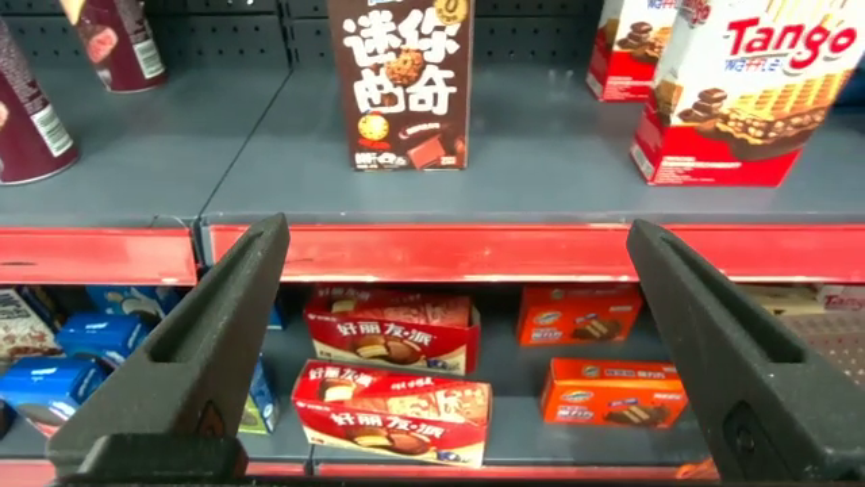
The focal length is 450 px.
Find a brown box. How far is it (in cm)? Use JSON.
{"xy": [400, 39], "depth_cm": 27.0}
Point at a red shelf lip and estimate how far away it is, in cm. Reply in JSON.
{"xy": [49, 256], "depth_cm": 30.1}
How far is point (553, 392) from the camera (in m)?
0.554
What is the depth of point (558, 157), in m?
0.348
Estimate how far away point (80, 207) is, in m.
0.309
